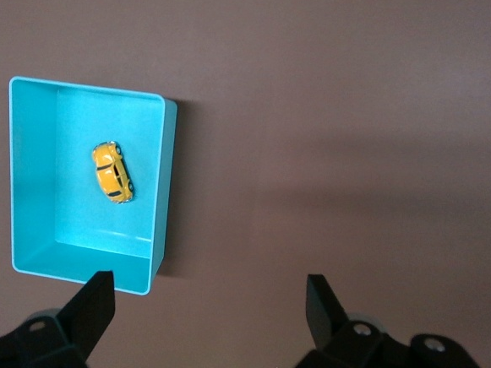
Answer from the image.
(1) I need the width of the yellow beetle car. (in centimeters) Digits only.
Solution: 4.9
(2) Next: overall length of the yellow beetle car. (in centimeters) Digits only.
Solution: 11.2
